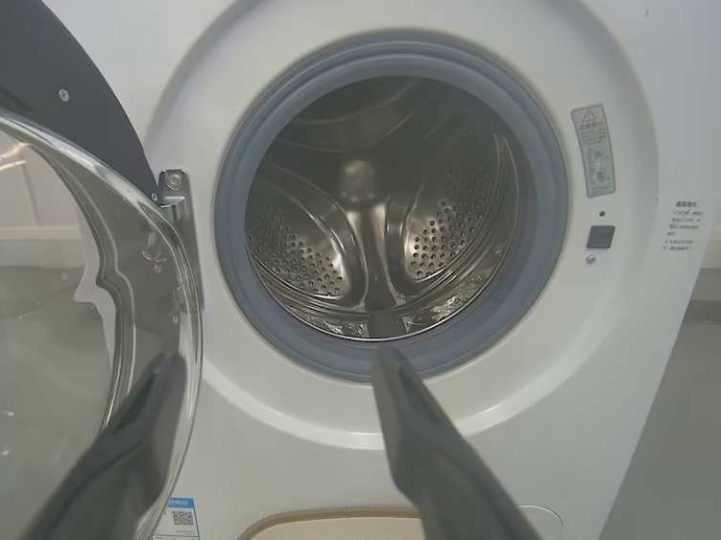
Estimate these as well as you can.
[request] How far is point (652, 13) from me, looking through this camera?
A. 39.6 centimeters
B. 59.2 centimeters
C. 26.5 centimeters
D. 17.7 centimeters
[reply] A
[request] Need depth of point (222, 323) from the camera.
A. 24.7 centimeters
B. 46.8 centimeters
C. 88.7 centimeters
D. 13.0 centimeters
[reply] B
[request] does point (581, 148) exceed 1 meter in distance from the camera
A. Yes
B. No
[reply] B
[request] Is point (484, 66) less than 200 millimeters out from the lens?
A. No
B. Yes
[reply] A
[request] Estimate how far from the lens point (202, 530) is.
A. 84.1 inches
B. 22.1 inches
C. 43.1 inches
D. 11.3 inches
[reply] B
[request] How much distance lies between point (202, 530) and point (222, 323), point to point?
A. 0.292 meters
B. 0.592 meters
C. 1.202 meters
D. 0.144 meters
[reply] A
